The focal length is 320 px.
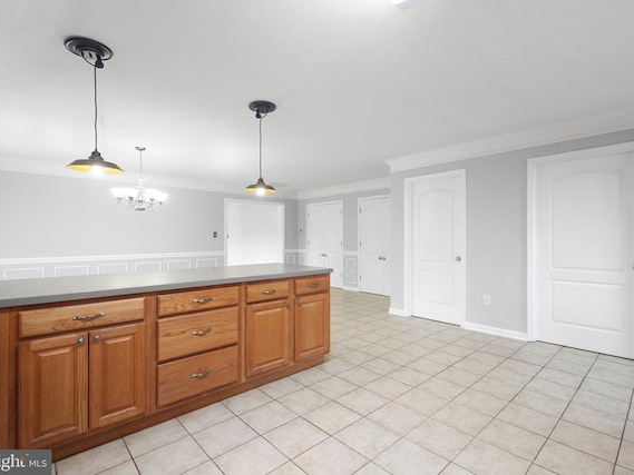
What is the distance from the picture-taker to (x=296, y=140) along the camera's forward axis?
12.8ft

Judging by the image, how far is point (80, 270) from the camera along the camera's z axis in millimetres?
5355

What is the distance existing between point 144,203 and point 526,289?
229 inches

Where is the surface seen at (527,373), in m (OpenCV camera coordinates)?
(1.85, 1.19, 2.69)

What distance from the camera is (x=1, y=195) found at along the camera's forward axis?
4760 millimetres

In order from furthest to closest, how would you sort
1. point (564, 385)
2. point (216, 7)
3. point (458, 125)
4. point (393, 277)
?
point (393, 277) → point (458, 125) → point (564, 385) → point (216, 7)

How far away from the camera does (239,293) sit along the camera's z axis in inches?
94.0

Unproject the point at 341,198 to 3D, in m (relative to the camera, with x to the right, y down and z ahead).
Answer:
(0.58, -0.89, 7.23)

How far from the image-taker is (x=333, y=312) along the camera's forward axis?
16.8 ft

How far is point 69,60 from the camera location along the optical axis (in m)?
2.17

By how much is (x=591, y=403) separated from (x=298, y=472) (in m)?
2.13

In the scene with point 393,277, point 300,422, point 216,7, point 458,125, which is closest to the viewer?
point 216,7

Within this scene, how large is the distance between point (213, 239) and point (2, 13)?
17.2 feet

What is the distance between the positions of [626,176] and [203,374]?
13.6 feet

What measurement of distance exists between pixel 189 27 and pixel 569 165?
373cm

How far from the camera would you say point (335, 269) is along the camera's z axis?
7.47 m

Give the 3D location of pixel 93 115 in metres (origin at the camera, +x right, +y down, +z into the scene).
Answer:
(-2.12, -1.17, 3.11)

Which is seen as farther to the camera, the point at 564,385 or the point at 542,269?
the point at 542,269

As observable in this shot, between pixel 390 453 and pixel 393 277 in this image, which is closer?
pixel 390 453

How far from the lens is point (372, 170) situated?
5.61 m

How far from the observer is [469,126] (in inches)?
131

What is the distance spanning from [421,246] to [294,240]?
4.30 meters

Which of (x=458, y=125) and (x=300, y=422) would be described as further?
(x=458, y=125)
